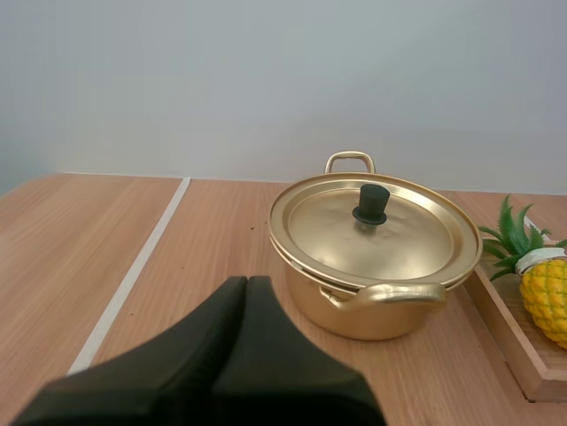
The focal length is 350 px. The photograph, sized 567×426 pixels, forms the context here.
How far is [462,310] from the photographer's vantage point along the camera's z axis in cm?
30.4

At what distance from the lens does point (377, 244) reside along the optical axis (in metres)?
0.257

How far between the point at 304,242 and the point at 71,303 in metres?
0.206

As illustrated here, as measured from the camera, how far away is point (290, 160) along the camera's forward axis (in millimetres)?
479

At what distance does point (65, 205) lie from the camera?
42.2 cm

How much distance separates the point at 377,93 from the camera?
42.6 cm

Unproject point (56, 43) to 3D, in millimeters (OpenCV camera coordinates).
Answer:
(-274, -197, 400)

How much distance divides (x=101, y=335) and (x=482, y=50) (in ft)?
1.588

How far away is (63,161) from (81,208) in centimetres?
11.7

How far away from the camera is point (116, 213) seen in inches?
16.20

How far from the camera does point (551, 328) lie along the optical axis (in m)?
0.249

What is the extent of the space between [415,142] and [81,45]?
43.0 cm

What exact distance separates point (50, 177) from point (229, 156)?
0.845ft

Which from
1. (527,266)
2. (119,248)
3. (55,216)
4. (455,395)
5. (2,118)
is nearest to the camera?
(455,395)

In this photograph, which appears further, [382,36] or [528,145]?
[528,145]

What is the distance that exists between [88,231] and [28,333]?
0.454 feet

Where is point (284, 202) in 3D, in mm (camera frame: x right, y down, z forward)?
(-4, -8, 304)

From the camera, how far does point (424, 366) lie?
254 millimetres

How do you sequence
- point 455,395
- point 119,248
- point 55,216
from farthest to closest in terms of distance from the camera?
point 55,216 → point 119,248 → point 455,395

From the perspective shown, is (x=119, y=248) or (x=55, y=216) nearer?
(x=119, y=248)

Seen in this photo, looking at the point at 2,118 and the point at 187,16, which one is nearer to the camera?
the point at 187,16

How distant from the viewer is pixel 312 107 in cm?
43.8

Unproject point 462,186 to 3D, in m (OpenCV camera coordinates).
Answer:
(0.249, -0.037, 0.496)
